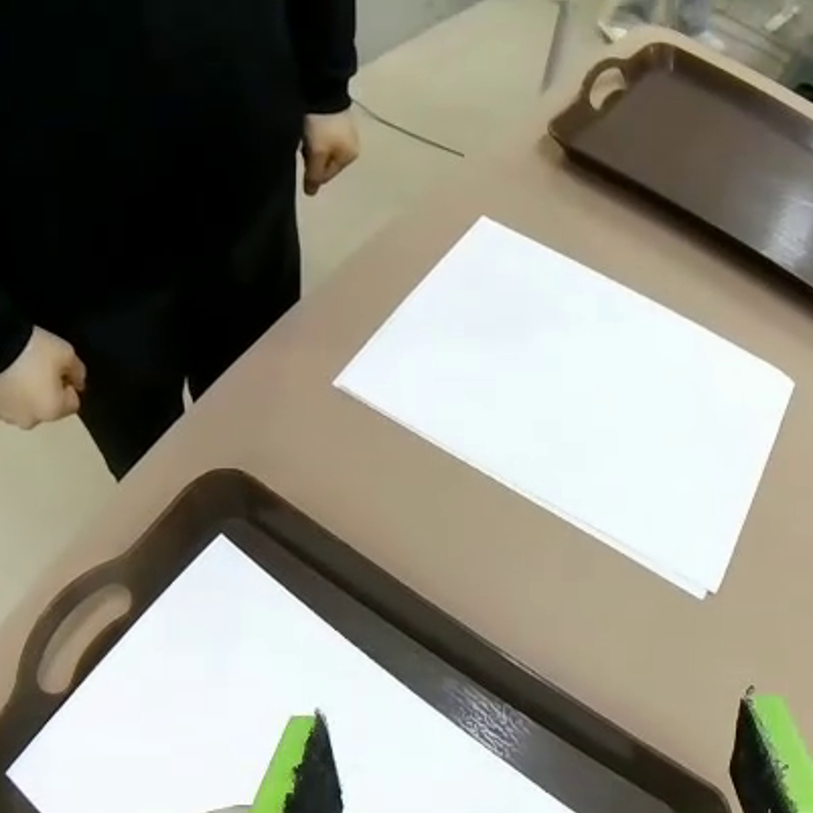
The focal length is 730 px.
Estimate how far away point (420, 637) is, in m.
0.430
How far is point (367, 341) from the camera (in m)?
0.523
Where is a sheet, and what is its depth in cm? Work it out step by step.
Pixel: (588, 398)
Endpoints: (411, 294), (754, 492)
Apparent size = sqrt((754 - 411)**2 + (492 - 294)**2) = 396 px
Real size ~ 29.8 cm
Depth = focal length * real size / apparent size = 730 * 29.8 / 396 = 54.9 cm
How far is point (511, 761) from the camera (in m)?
0.409
